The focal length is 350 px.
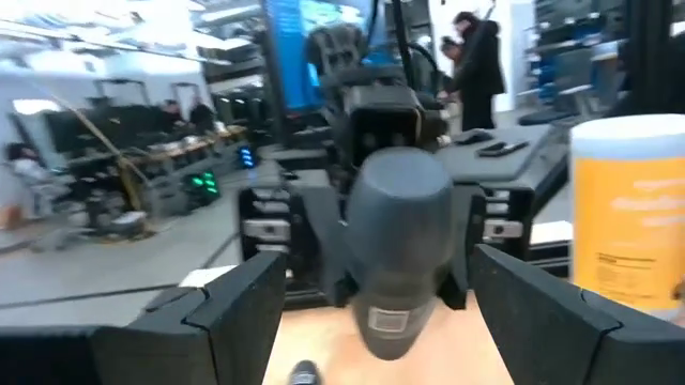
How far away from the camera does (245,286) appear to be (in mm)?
76

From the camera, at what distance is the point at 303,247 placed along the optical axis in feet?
0.668

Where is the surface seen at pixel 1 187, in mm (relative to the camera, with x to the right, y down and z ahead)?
(-3808, -91, 3807)

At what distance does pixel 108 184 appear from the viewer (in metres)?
3.984

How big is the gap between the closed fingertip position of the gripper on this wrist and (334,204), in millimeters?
83

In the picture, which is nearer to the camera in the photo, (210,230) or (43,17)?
(210,230)

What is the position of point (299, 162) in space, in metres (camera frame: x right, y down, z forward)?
(-0.145, -0.107, 1.093)

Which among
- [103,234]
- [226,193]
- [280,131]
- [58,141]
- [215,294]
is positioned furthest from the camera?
[226,193]

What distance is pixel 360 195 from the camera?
13.3cm

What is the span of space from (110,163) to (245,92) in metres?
2.298

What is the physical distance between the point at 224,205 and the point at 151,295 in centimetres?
209.9

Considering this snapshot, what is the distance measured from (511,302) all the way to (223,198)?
5.040m

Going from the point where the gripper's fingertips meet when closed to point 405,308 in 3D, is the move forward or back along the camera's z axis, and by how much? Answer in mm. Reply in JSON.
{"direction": "forward", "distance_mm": 27}

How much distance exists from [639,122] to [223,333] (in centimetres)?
44.6

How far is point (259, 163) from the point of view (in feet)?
18.796

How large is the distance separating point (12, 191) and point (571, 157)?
5.244 metres

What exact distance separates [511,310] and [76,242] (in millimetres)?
5152

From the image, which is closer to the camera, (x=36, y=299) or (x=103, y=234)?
(x=36, y=299)

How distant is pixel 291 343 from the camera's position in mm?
444

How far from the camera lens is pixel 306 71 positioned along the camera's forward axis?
40.27 inches

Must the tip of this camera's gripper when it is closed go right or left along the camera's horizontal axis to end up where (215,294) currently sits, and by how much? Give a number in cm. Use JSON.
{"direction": "left", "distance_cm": 3.7}

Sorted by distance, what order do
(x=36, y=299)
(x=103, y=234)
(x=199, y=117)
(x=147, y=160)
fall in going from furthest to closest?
(x=199, y=117)
(x=147, y=160)
(x=103, y=234)
(x=36, y=299)

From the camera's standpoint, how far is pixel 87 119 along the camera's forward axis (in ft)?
12.302

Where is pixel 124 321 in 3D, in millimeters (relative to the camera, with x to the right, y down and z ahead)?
(-1400, 797, 2179)

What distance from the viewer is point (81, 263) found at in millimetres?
3329

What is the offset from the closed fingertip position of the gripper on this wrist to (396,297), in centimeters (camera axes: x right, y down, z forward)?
(1.0, 2.0, 2.4)

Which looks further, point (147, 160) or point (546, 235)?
point (147, 160)
